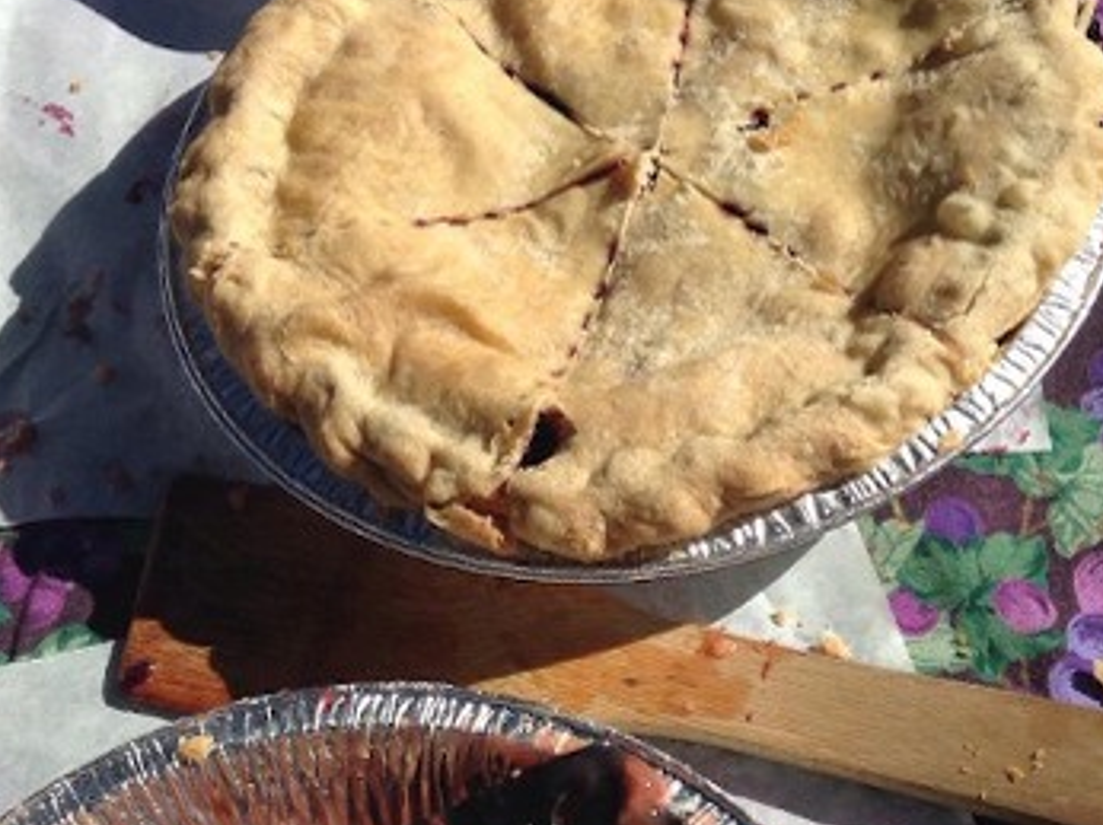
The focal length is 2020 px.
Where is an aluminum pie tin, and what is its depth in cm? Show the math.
Pixel: (683, 555)
Edge pixels: (234, 431), (1047, 374)
Size in the image = √((1047 - 234)² + (431 - 374)²) = 815 px
Physical size ≈ 20.5 cm
Distance from the camera = focal length × physical size / size in the image = 2020 × 20.5 / 815 = 50.8 cm
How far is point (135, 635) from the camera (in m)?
0.516
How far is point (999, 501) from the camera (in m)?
0.536
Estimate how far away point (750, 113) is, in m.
0.573
